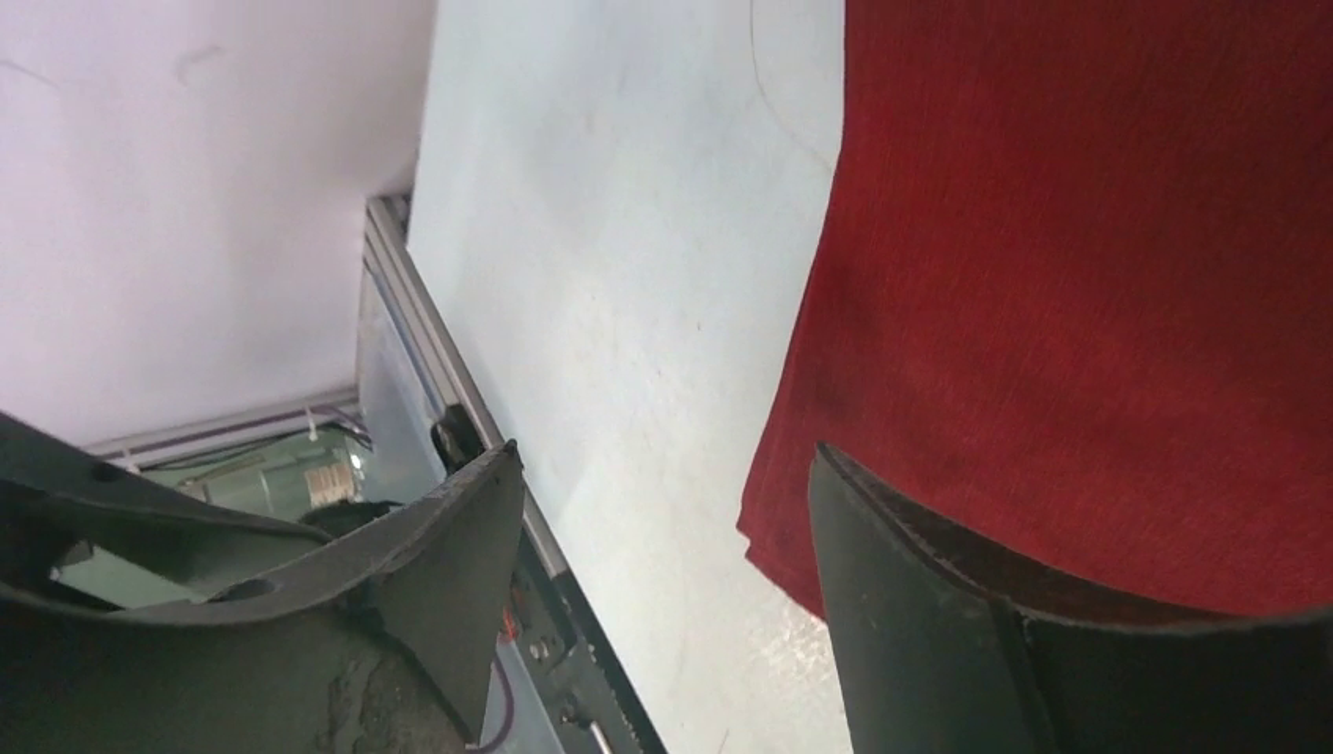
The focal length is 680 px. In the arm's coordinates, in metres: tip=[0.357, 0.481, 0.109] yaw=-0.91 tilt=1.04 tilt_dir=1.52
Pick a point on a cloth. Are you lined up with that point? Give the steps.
Cloth: at (1061, 352)
Spot straight below the gripper: (898, 382)
Gap right in the image: about 0.043 m
Gap up in the image: about 0.017 m
Image right, in the arm's axes = (cos(yaw), sin(yaw)) = (cos(-0.91), sin(-0.91)) = (0.614, -0.790)
Image up, in the arm's axes = (-sin(yaw), cos(yaw)) = (0.790, 0.614)
Move = gap right * image right + gap up * image up = 0.043 * (0.614, -0.790) + 0.017 * (0.790, 0.614) = (0.040, -0.024) m
New position = tip + move = (0.357, 0.481) + (0.040, -0.024) = (0.397, 0.457) m
Length of the move = sqrt(0.040^2 + (-0.024)^2) = 0.047 m
Lined up (within 0.02 m)? 0.047 >= 0.02, so no
